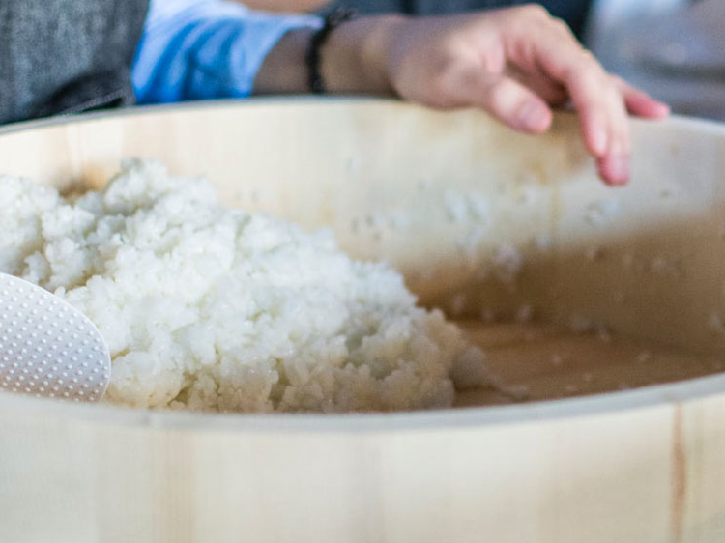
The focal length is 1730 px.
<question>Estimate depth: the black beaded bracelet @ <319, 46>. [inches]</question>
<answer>roughly 47.7 in</answer>
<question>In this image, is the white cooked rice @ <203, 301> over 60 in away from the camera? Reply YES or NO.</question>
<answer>NO</answer>
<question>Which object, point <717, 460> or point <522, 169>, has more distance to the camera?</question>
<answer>point <522, 169></answer>
